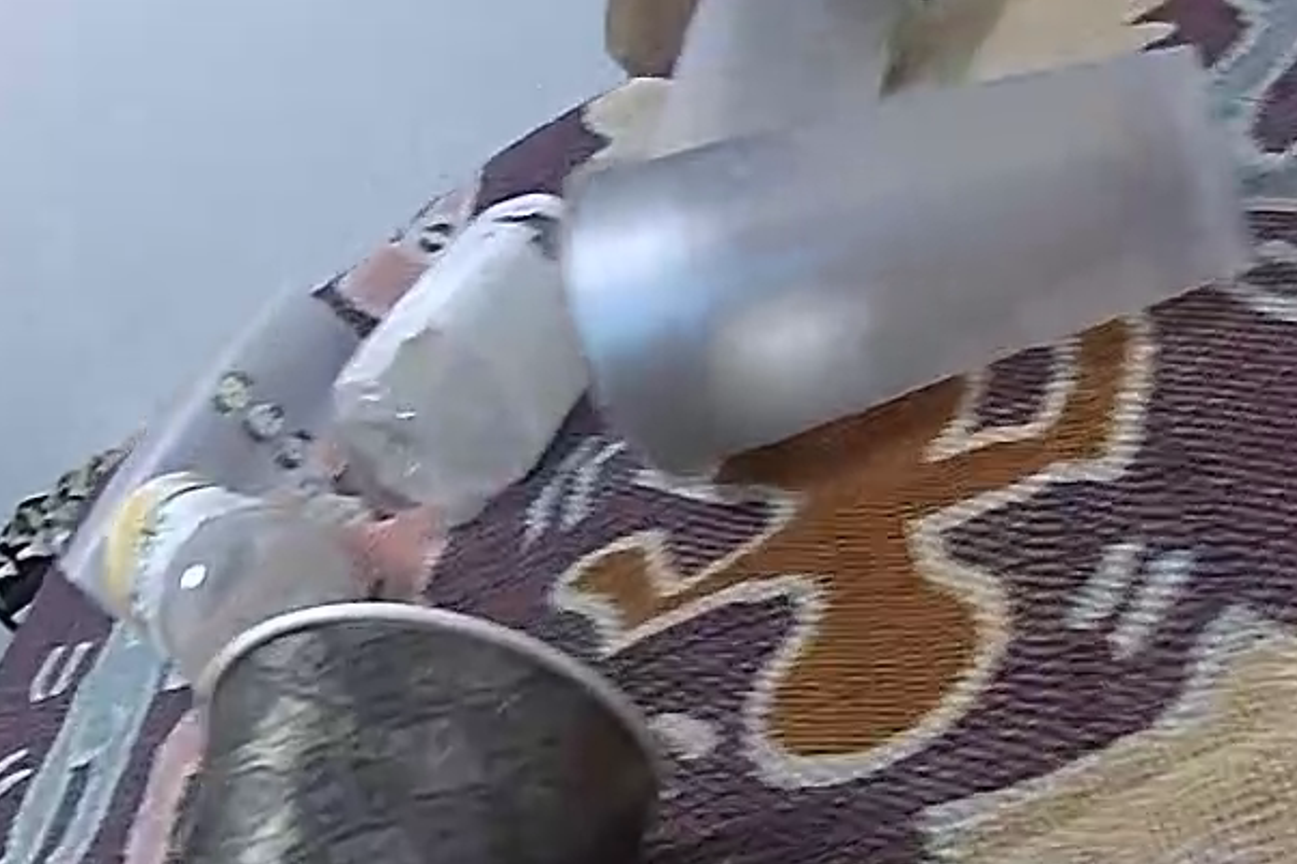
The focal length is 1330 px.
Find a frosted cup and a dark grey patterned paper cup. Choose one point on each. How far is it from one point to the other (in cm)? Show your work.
Frosted cup: pixel (761, 289), depth ≈ 29.6 cm
Dark grey patterned paper cup: pixel (414, 824), depth ≈ 18.6 cm
Gap in the image plane ≈ 11.3 cm
Depth gap = 29.6 - 18.6 = 11.0 cm
Distance = √(gap in the image plane² + depth gap²) = √(11.3² + 11.0²) = 15.8 cm
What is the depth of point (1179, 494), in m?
0.247
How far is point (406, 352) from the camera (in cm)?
39.4
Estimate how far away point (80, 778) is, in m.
0.465
